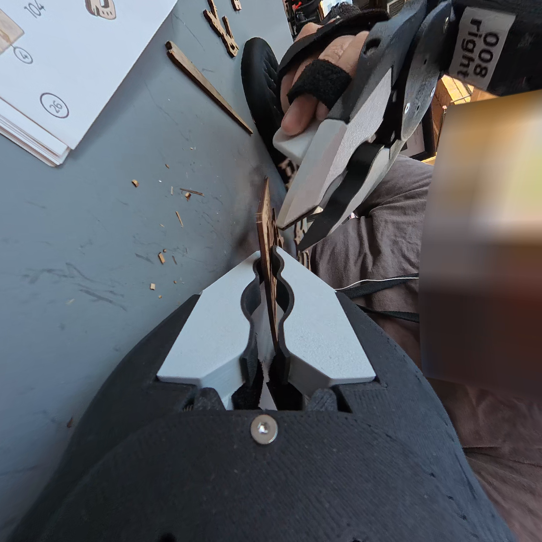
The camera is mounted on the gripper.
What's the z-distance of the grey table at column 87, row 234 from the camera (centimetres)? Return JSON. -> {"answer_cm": 7.4}
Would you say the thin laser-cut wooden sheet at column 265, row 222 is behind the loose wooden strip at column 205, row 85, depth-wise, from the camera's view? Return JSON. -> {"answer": false}
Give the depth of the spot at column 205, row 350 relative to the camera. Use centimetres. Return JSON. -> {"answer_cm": 7.2}
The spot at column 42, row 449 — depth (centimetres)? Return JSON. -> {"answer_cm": 5.7}
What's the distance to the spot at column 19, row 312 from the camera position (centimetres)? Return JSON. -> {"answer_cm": 5.7}
